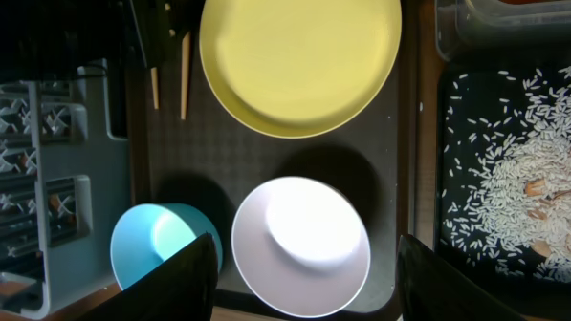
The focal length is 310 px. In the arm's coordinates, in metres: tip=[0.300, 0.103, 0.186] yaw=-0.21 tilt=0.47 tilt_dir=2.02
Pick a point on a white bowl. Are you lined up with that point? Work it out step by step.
White bowl: at (300, 244)
Where the gripper would land: (368, 174)
Error right in the image ~ -0.064 m
Error up in the image ~ -0.071 m
Image right, in the arm's axes = (cos(yaw), sin(yaw)) = (cos(-0.21), sin(-0.21)) = (0.978, -0.208)
Image up, in the arm's axes = (-sin(yaw), cos(yaw)) = (0.208, 0.978)
Move = error right * image right + error up * image up = -0.064 * (0.978, -0.208) + (-0.071) * (0.208, 0.978) = (-0.077, -0.056) m
Goal = tip + move = (0.300, 0.103) + (-0.077, -0.056) = (0.223, 0.047) m
Length of the move = sqrt((-0.077)**2 + (-0.056)**2) = 0.095 m
Lined up (within 0.02 m)? 0.095 >= 0.02, so no
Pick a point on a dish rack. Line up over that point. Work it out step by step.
Dish rack: at (64, 174)
Where the gripper would land: (368, 174)
Error right in the image ~ -0.272 m
Error up in the image ~ -0.003 m
Image right, in the arm's axes = (cos(yaw), sin(yaw)) = (cos(-0.21), sin(-0.21)) = (0.978, -0.208)
Image up, in the arm's axes = (-sin(yaw), cos(yaw)) = (0.208, 0.978)
Move = error right * image right + error up * image up = -0.272 * (0.978, -0.208) + (-0.003) * (0.208, 0.978) = (-0.267, 0.054) m
Goal = tip + move = (0.300, 0.103) + (-0.267, 0.054) = (0.033, 0.157) m
Length of the move = sqrt((-0.267)**2 + 0.054**2) = 0.272 m
Lined up before moving (within 0.02 m)? 0.272 >= 0.02, so no
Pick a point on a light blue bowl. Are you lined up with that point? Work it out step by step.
Light blue bowl: at (156, 228)
Where the gripper would land: (368, 174)
Error right in the image ~ -0.235 m
Error up in the image ~ -0.074 m
Image right, in the arm's axes = (cos(yaw), sin(yaw)) = (cos(-0.21), sin(-0.21)) = (0.978, -0.208)
Image up, in the arm's axes = (-sin(yaw), cos(yaw)) = (0.208, 0.978)
Move = error right * image right + error up * image up = -0.235 * (0.978, -0.208) + (-0.074) * (0.208, 0.978) = (-0.245, -0.023) m
Goal = tip + move = (0.300, 0.103) + (-0.245, -0.023) = (0.055, 0.080) m
Length of the move = sqrt((-0.245)**2 + (-0.023)**2) = 0.246 m
Lined up (within 0.02 m)? 0.246 >= 0.02, so no
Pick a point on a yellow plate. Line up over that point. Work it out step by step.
Yellow plate: at (300, 33)
Where the gripper would land: (368, 174)
Error right in the image ~ -0.063 m
Error up in the image ~ 0.129 m
Image right, in the arm's axes = (cos(yaw), sin(yaw)) = (cos(-0.21), sin(-0.21)) = (0.978, -0.208)
Image up, in the arm's axes = (-sin(yaw), cos(yaw)) = (0.208, 0.978)
Move = error right * image right + error up * image up = -0.063 * (0.978, -0.208) + 0.129 * (0.208, 0.978) = (-0.035, 0.139) m
Goal = tip + move = (0.300, 0.103) + (-0.035, 0.139) = (0.265, 0.242) m
Length of the move = sqrt((-0.035)**2 + 0.139**2) = 0.143 m
Lined up before moving (within 0.02 m)? 0.143 >= 0.02, so no
